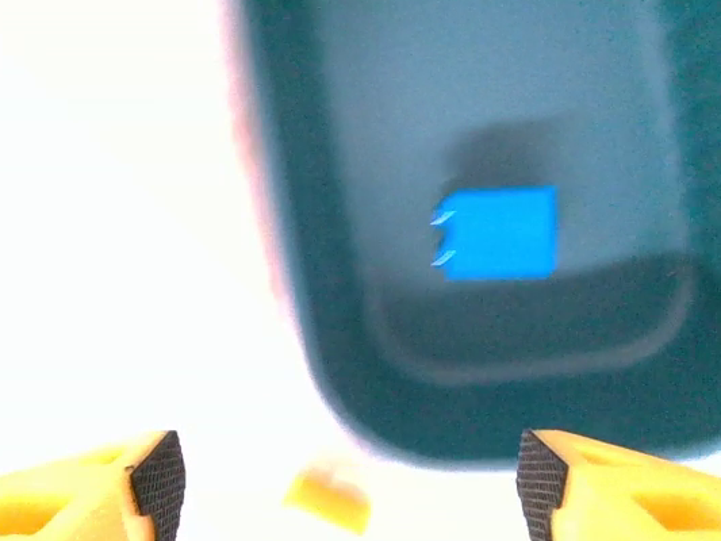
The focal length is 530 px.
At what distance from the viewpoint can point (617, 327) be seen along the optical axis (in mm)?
231

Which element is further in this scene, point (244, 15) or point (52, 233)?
point (52, 233)

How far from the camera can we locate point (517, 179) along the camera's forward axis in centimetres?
23.0

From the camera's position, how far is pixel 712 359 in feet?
0.631

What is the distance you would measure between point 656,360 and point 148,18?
0.277 m

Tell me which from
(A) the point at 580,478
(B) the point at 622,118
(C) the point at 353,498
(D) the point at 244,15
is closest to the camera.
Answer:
(A) the point at 580,478

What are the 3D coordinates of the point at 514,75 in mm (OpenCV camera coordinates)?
(65, -83, 224)

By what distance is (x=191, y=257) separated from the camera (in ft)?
0.878

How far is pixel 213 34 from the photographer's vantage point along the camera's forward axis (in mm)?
247

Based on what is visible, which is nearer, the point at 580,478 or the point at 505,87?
the point at 580,478

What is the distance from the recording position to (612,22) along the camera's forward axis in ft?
0.701

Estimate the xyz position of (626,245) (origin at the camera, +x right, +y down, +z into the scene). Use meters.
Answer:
(0.112, -0.011, 0.225)

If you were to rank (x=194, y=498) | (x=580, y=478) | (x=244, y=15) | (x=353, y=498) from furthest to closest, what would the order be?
1. (x=194, y=498)
2. (x=353, y=498)
3. (x=244, y=15)
4. (x=580, y=478)

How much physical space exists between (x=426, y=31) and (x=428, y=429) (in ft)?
0.547

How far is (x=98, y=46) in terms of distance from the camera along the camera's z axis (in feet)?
0.850

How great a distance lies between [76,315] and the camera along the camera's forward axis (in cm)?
28.6

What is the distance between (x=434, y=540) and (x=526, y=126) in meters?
0.202

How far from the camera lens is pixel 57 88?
0.878 feet

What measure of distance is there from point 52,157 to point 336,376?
0.197 meters

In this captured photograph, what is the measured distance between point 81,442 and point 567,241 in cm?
28.1

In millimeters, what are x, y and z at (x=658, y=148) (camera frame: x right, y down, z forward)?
(121, -50, 217)

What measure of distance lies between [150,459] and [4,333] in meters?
0.261
